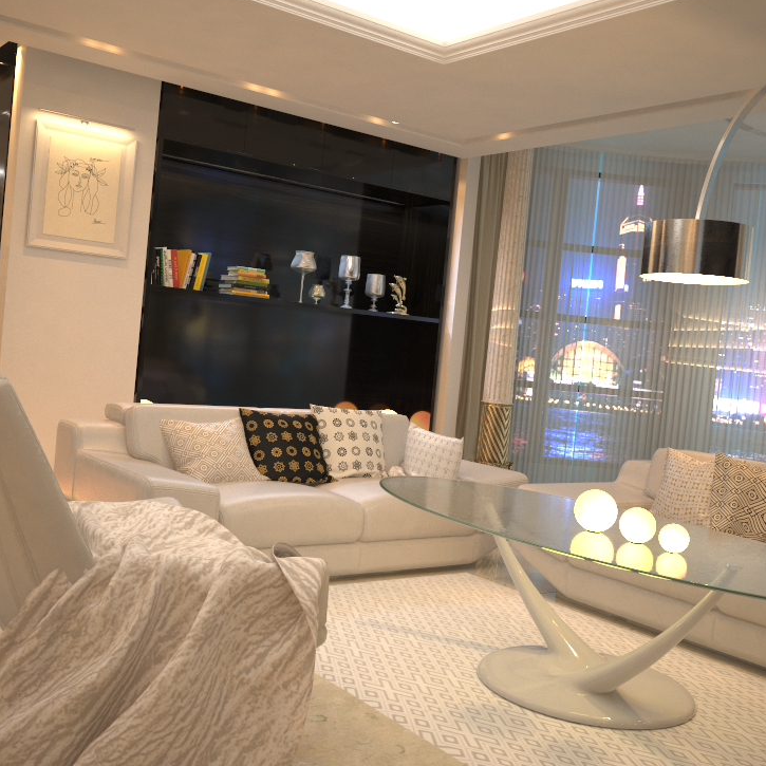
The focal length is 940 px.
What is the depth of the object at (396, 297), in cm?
716.5
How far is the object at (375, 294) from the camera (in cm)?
734.0
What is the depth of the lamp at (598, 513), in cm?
322.9
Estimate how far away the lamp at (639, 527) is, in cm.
308.9
